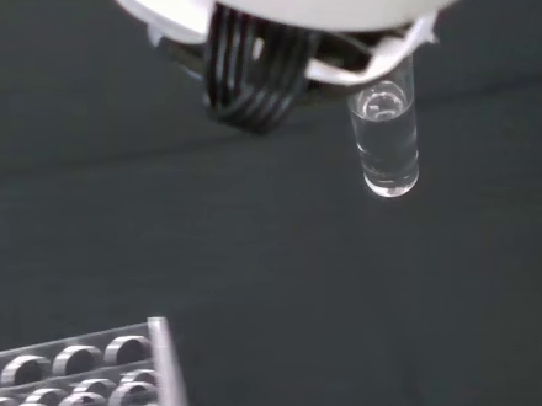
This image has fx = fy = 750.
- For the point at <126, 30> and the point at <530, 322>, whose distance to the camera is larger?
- The point at <126, 30>
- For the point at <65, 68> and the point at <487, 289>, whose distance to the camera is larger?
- The point at <65, 68>
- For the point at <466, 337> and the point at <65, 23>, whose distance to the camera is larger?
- The point at <65, 23>
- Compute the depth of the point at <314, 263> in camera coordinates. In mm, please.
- 466 millimetres
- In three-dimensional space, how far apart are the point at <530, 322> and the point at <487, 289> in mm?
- 30 millimetres
